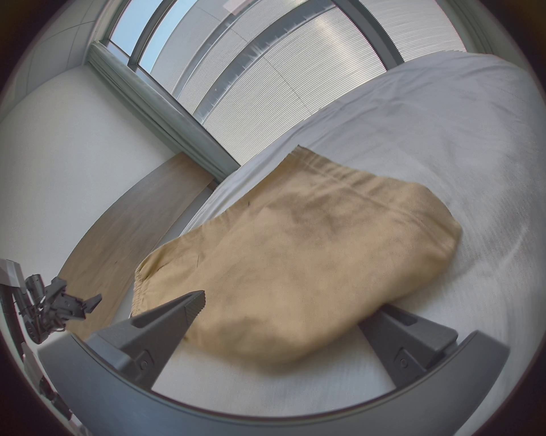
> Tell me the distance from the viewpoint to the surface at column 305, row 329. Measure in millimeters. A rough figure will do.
64 millimetres.
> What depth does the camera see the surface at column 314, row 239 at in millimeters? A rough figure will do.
103 millimetres.
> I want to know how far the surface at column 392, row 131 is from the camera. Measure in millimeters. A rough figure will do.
131 millimetres.
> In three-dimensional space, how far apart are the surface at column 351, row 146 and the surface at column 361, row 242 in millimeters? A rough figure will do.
161 millimetres.
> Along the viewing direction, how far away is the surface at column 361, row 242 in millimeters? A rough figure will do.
75 millimetres.
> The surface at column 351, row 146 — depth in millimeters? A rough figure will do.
175 millimetres.
